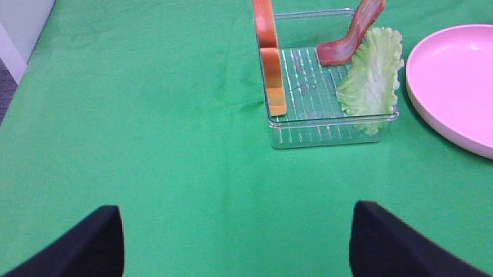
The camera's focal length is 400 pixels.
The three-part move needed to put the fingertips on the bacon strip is 0.16 m to the right, 0.00 m up and 0.42 m forward.
